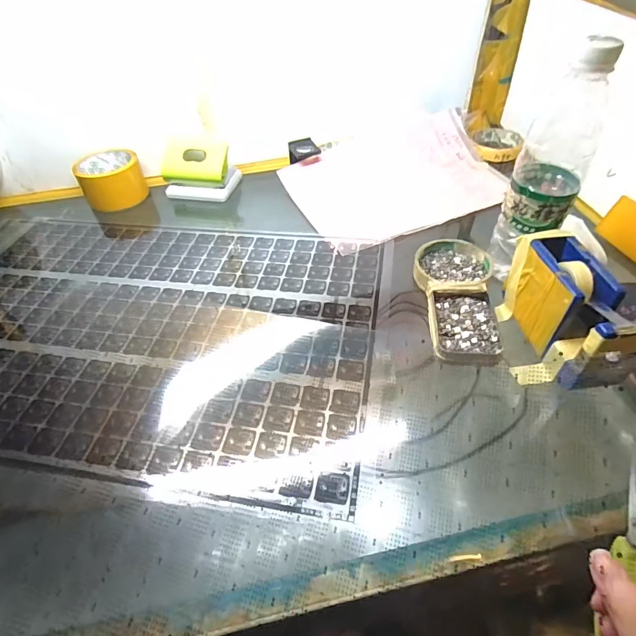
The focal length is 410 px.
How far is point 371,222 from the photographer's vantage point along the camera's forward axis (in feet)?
1.842

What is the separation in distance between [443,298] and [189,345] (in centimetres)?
27.4

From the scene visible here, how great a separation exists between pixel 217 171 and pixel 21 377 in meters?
0.372

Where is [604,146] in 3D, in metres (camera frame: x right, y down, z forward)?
(0.372, -0.222, 0.533)

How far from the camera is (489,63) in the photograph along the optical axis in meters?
0.709

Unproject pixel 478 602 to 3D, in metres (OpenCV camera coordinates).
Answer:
(0.192, 0.341, 0.491)

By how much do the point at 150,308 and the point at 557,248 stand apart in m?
0.428

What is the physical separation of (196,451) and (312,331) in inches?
6.34

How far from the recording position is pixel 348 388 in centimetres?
37.4

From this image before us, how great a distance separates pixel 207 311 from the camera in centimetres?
45.8

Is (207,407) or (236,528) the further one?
(207,407)

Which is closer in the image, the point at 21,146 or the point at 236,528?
the point at 236,528

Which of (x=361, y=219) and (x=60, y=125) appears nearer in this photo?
(x=361, y=219)

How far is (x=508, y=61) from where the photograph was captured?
688 mm

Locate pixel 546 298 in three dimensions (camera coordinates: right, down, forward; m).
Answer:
(0.204, -0.018, 0.366)

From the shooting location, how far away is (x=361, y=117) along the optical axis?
0.782 meters

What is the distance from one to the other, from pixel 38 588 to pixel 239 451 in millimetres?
154

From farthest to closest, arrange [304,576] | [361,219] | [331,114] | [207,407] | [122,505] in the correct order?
[331,114], [361,219], [207,407], [122,505], [304,576]

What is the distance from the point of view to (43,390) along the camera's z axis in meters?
0.393

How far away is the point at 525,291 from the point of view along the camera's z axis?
15.50 inches

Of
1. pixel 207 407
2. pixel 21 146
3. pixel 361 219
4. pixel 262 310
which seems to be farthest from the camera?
pixel 21 146

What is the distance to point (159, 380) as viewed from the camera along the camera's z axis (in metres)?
0.392

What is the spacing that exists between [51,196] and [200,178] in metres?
0.283
